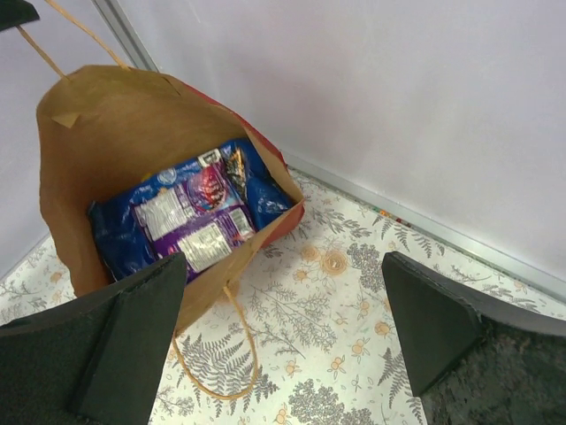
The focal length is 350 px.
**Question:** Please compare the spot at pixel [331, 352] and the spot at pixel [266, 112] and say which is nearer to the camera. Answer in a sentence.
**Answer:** The spot at pixel [331, 352] is nearer.

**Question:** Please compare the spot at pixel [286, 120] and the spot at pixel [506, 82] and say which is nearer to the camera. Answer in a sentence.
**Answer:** The spot at pixel [506, 82] is nearer.

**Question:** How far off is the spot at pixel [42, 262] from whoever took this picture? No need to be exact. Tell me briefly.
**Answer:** Maybe 63 cm.

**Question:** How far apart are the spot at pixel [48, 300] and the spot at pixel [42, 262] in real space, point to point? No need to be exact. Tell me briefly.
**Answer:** Roughly 8 cm.

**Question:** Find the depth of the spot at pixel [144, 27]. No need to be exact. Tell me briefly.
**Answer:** Maybe 61 cm.

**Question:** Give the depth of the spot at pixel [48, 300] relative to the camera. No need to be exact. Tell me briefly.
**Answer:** 59 cm, roughly.

